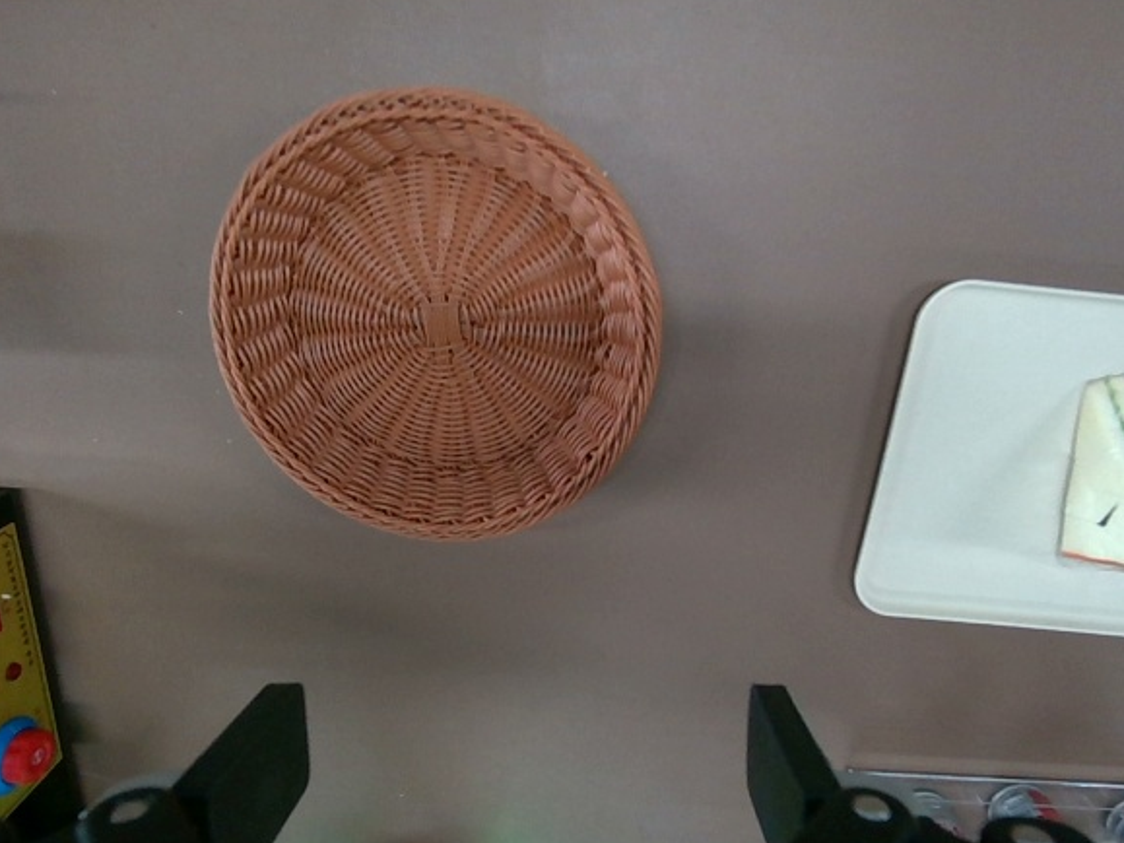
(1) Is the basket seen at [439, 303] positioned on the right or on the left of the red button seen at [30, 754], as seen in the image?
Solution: Right.
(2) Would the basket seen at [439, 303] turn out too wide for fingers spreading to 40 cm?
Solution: No.
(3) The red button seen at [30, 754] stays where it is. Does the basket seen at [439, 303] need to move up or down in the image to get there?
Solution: Down.
